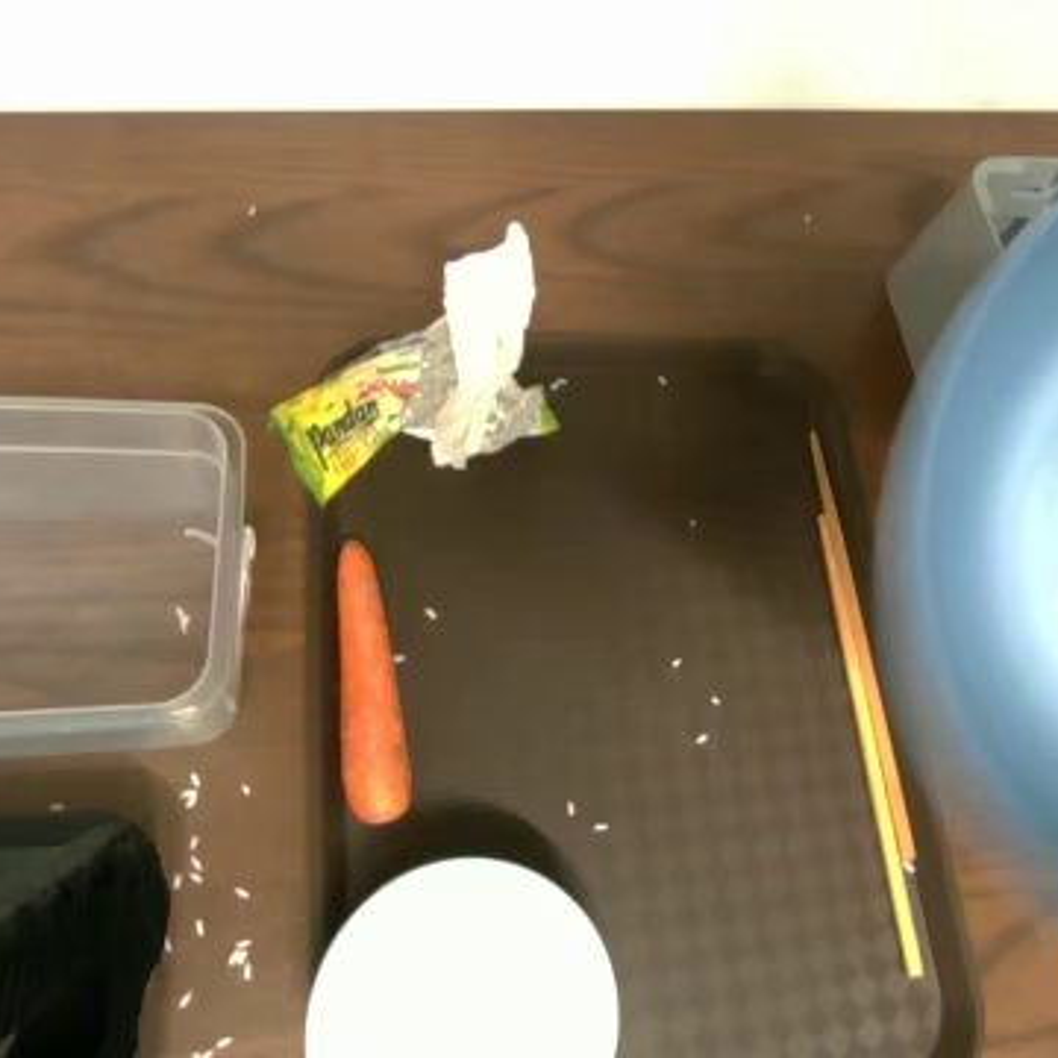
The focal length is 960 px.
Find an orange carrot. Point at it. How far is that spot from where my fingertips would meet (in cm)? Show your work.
Where the fingertips would meet: pixel (609, 867), depth ≈ 9.5 cm
Orange carrot: pixel (380, 783), depth ≈ 41.3 cm
Ahead = object depth − fingertip depth = 41.3 − 9.5 = 31.8 cm
Right of the fingertips ≈ -10.2 cm
Down from the fingertips ≈ 7.6 cm
Total distance = √(ahead² + right² + down²) = √(31.8² + (-10.2)² + 7.6²) = 34.2 cm
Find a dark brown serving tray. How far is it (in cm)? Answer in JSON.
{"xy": [606, 556], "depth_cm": 50.6}
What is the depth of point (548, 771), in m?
0.457
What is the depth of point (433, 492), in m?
0.500
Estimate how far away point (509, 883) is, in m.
0.394
